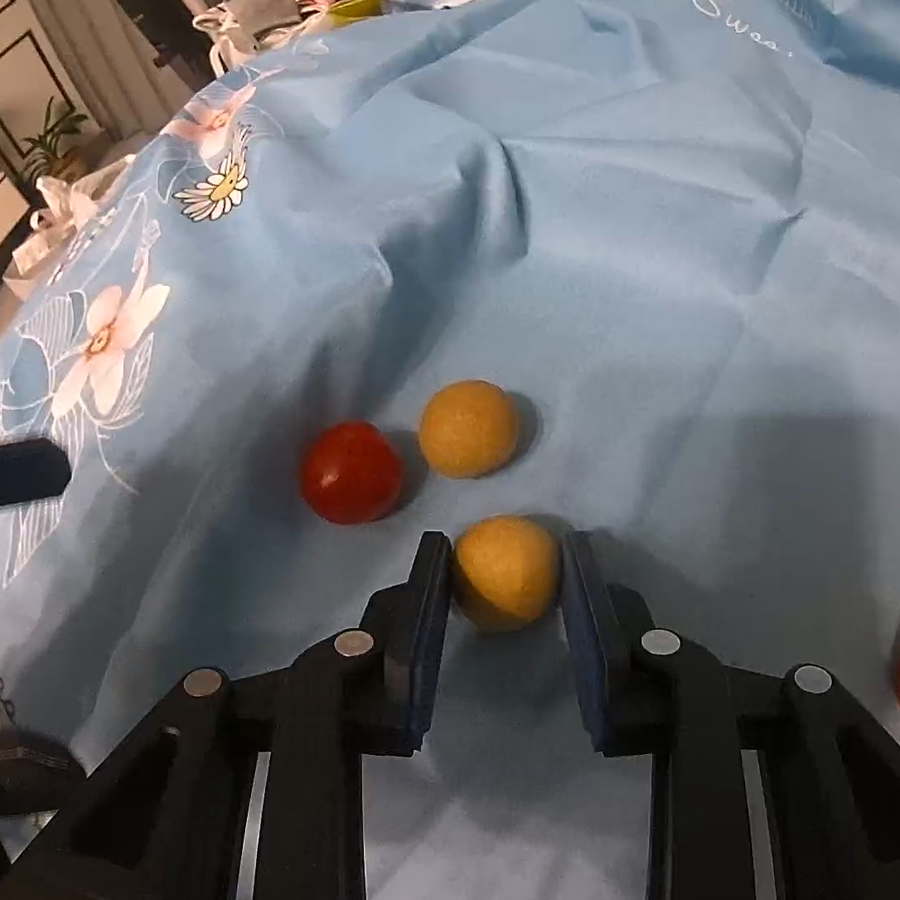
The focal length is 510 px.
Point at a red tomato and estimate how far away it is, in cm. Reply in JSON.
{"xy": [349, 470], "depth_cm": 12.4}
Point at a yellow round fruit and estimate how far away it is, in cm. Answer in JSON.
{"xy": [506, 578], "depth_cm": 10.4}
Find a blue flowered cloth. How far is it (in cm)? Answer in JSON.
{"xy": [674, 263], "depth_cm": 15.8}
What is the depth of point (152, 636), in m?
0.098
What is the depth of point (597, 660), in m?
0.075
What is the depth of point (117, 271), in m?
0.217
